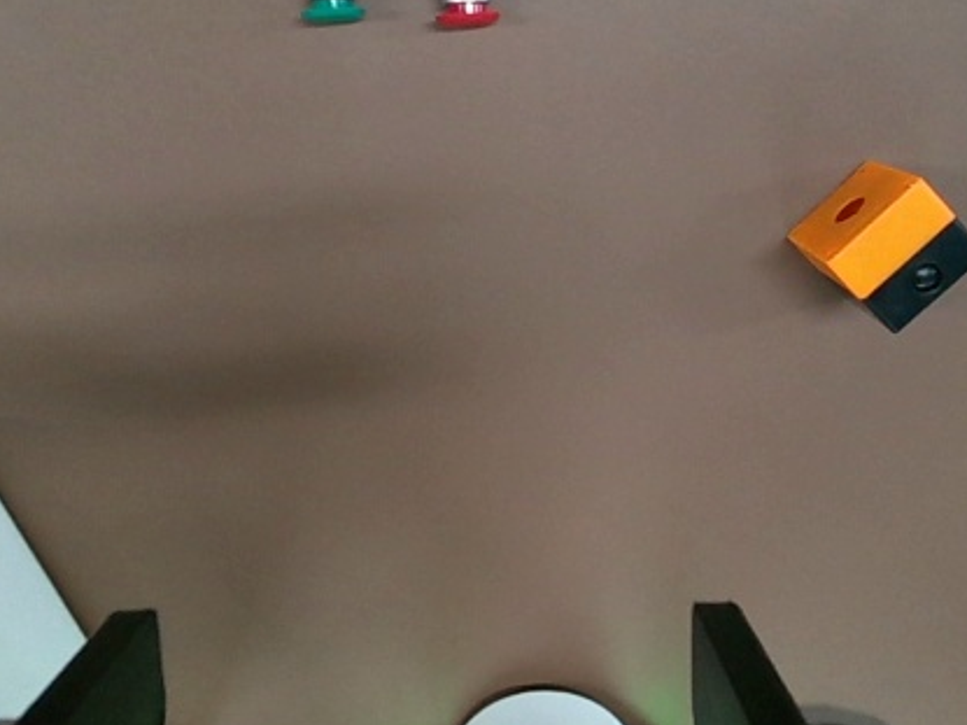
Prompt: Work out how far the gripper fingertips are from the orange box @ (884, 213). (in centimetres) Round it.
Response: around 44 centimetres

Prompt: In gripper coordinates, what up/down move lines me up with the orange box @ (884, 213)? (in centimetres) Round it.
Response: up: 6 centimetres

